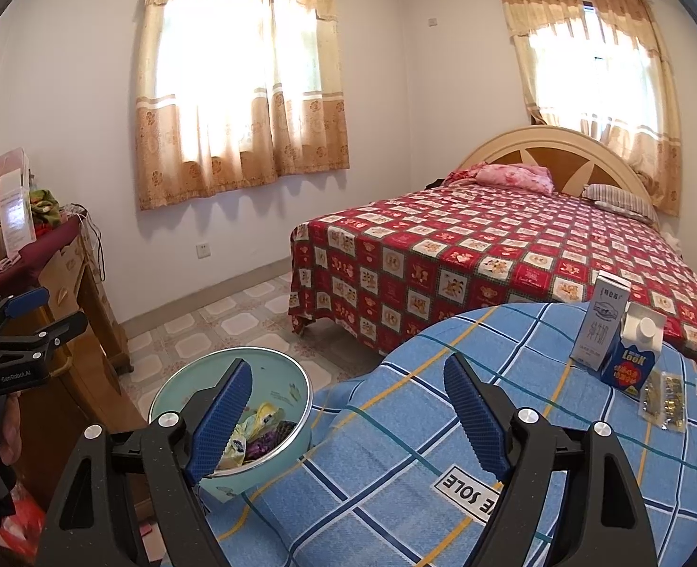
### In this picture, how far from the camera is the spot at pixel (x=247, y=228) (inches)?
71.6

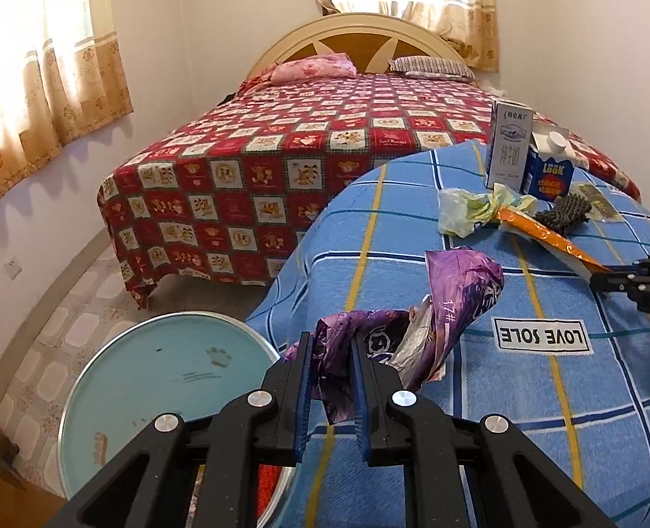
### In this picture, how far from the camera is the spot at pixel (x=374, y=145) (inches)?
23.9

